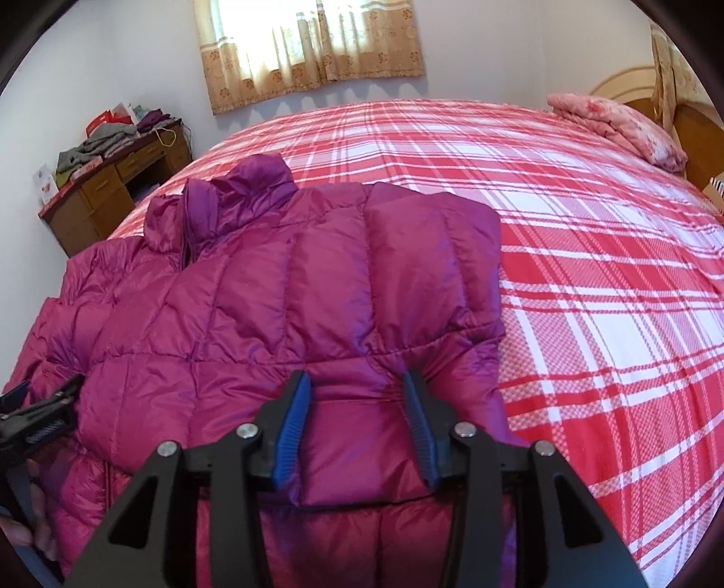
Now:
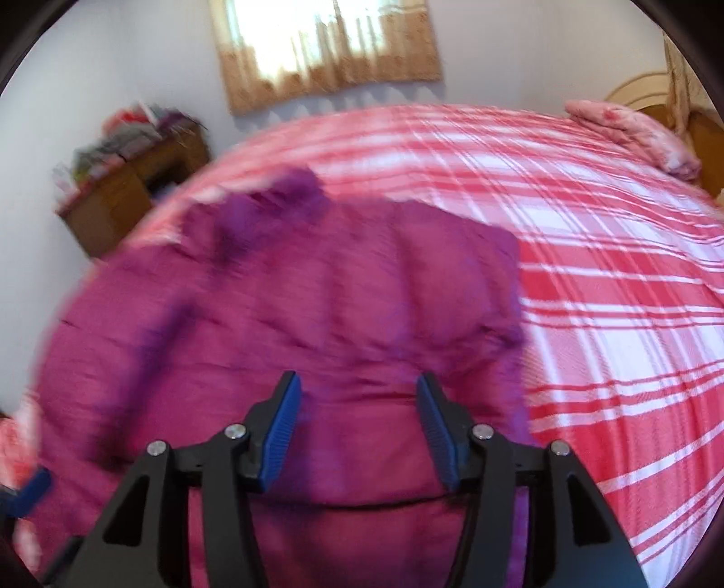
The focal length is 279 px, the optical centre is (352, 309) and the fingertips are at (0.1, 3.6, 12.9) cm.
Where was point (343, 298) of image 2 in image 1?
[303, 283]
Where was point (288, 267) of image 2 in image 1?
[250, 250]
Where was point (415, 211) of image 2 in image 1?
[385, 194]
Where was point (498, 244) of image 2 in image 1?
[476, 224]
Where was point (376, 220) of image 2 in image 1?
[346, 206]
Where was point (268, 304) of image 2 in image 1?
[227, 292]
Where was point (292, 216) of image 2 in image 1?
[258, 205]
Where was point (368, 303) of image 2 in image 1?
[329, 289]
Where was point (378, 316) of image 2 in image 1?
[340, 306]
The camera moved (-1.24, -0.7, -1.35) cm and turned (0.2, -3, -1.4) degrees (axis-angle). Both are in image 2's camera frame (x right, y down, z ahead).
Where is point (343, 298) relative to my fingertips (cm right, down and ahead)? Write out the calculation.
In image 1: (303, 283)
Lens distortion: small
With the camera's turn undone = (303, 283) rotated by (-0.2, 3, 1.4) degrees = (319, 283)
Parallax in x = 319 - 343 = -24 px
Pixels from centre = 319 - 352 = -33 px
Depth = (focal length * move right - pixels from centre * move ahead) / parallax = (279 * (-1.24) - (-33) * (-1.35)) / (-24) = (-345.96 - 44.55) / (-24) = -390.51 / (-24) = 16.3 cm
Right of the camera = (x - centre x) * depth / focal length = (343 - 352) * 16.3 / 279 = -0.5 cm
Down from the camera = (y - centre y) * depth / focal length = (298 - 309) * 16.3 / 279 = -0.6 cm
From the fingertips = (right, down, depth) - fingertips = (-0.5, -0.6, 16.3) - (0.1, 3.6, 12.9) = (-0.6, -4.2, 3.4) cm
Would the fingertips close on that exact spot? no
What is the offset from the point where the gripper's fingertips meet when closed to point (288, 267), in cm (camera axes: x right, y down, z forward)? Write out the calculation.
In image 1: (250, 250)
Lens distortion: too large to triangulate
Estimated depth: about 19.8 cm
Right of the camera: about -4.7 cm
Down from the camera: about -3.1 cm
From the fingertips = (right, down, depth) - fingertips = (-4.7, -3.1, 19.8) - (0.1, 3.6, 12.9) = (-4.8, -6.7, 6.9) cm
Would the fingertips close on that exact spot? no
